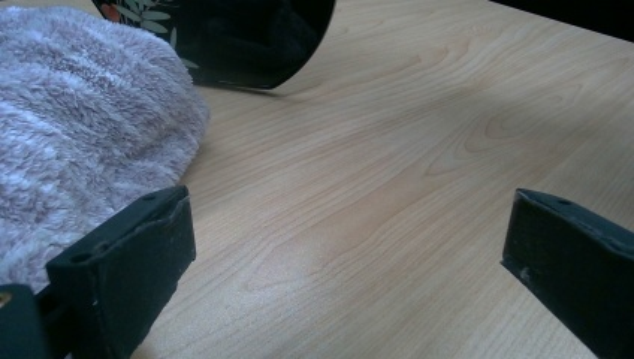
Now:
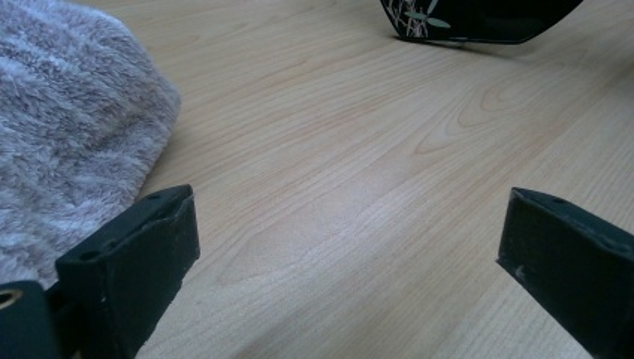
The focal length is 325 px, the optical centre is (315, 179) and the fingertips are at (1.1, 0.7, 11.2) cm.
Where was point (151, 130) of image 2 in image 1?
[184, 143]
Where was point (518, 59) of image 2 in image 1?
[517, 91]
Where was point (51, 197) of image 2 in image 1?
[95, 201]
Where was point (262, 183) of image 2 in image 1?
[284, 196]
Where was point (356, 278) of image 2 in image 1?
[375, 289]
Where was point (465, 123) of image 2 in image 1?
[472, 148]
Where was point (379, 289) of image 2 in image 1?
[396, 300]
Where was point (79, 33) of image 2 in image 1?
[133, 53]
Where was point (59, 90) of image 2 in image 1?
[111, 103]
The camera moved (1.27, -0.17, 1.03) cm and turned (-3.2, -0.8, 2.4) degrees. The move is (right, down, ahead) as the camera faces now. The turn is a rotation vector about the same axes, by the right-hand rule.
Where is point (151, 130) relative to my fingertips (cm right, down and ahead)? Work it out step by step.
Match in image 1: (184, 143)
Lens distortion: small
Corrected for the turn = (184, 143) rotated by (3.2, 0.8, -2.4) degrees = (187, 130)
Shift in x = 187 - 151 = 36 px
Pixels from centre = 187 - 315 = -128 px
Depth = (focal length · move right - pixels from centre · move ahead) / shift = (325 · 1.27 - (-128) · 1.03) / 36 = (412.75 - (-131.84)) / 36 = 544.59 / 36 = 15.1 cm
Right of the camera = (x - centre x) · depth / focal length = (151 - 315) · 15.1 / 325 = -7.6 cm
Down from the camera = (y - centre y) · depth / focal length = (130 - 179) · 15.1 / 325 = -2.3 cm
Offset = (right, down, depth) - fingertips = (-7.6, -2.3, 15.1) - (1.1, 0.7, 11.2) = (-8.7, -3.0, 3.9) cm
Between the fingers? no
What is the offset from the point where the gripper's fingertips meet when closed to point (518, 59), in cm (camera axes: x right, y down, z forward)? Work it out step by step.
Match in image 1: (517, 91)
Lens distortion: small
Corrected for the turn = (517, 91) rotated by (3.2, 0.8, -2.4) degrees = (523, 62)
Shift in x = 523 - 518 = 5 px, too small to triangulate
Estimated depth ≈ 28.5 cm
Right of the camera ≈ 18.0 cm
Down from the camera ≈ -10.7 cm
Offset = (right, down, depth) - fingertips = (18.0, -10.7, 28.5) - (1.1, 0.7, 11.2) = (16.9, -11.4, 17.3) cm
Between the fingers? no
